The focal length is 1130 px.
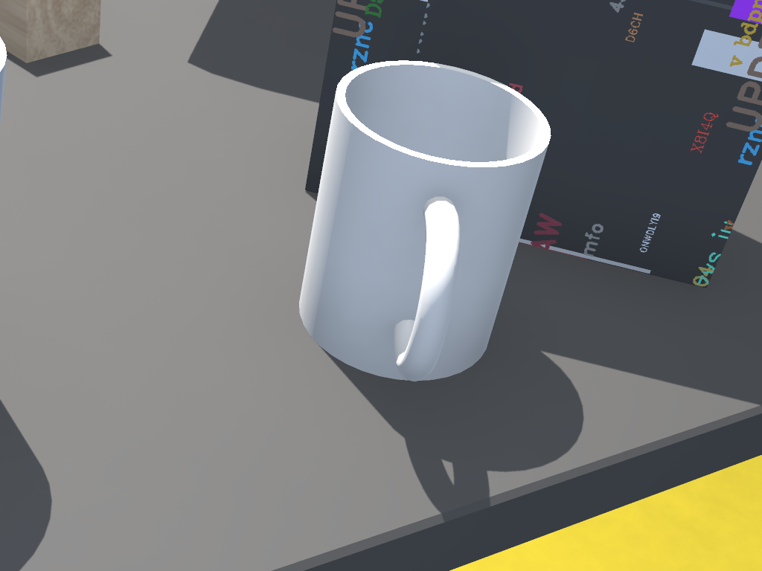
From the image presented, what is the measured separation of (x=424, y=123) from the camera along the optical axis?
0.399 m

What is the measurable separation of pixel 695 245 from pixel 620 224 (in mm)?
31

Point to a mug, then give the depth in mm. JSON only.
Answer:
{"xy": [409, 197], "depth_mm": 341}

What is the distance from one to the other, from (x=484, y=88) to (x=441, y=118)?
20mm

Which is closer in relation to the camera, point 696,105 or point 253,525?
point 253,525

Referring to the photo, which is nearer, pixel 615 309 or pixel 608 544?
pixel 615 309

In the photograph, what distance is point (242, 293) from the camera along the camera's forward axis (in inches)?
15.91

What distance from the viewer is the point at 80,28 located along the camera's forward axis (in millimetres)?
529

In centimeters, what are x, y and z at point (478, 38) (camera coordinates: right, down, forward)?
(3.6, -9.2, 41.9)

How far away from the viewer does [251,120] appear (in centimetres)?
50.9

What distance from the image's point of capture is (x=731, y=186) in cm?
43.6

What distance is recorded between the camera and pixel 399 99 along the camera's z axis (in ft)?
1.285

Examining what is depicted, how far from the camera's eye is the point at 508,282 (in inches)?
17.34

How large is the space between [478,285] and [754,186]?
0.239 m

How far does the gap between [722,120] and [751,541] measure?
1287mm

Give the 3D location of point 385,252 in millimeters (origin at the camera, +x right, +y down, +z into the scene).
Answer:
(2, -10, 354)

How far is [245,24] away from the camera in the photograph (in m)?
0.592
